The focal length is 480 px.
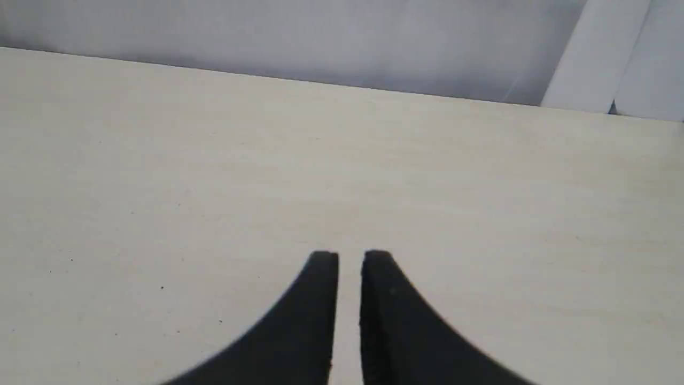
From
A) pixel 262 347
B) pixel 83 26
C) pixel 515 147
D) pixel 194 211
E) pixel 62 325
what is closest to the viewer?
pixel 262 347

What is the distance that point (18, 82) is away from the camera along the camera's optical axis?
0.581 m

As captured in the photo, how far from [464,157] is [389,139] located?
88 millimetres

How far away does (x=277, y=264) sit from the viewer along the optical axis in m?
0.369

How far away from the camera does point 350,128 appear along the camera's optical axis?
58.1 centimetres

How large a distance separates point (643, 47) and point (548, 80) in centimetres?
13.0

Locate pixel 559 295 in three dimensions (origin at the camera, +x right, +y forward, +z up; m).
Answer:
(0.170, 0.376, -0.090)

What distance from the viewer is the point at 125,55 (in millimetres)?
699

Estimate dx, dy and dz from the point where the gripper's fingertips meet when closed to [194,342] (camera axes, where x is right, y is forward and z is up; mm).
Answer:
(-96, 182, -75)

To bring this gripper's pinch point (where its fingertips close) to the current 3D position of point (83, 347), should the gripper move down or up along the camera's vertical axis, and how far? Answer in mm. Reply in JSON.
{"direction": "down", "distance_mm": 74}

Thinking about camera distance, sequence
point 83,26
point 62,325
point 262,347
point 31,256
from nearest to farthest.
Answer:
point 262,347, point 62,325, point 31,256, point 83,26

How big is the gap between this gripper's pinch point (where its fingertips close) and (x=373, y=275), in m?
0.022

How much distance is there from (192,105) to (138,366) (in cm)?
36.7

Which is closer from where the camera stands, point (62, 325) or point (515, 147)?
point (62, 325)

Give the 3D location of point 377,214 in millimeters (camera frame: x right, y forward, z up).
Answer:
(32, 439, -31)

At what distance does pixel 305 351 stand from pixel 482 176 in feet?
1.559

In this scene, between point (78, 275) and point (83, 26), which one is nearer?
point (78, 275)

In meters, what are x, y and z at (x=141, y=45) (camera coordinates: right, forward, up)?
(-0.288, 0.691, 0.194)

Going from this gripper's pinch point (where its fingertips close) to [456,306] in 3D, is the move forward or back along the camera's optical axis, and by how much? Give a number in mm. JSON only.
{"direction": "forward", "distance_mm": 233}

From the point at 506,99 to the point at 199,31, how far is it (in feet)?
1.514

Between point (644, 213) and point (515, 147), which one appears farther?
point (515, 147)

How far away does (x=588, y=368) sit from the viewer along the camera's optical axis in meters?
0.320

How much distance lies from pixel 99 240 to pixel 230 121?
231 millimetres

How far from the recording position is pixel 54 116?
20.55 inches

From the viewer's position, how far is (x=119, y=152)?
477 millimetres

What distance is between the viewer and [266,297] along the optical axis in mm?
340

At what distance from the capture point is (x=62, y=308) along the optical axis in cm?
31.3
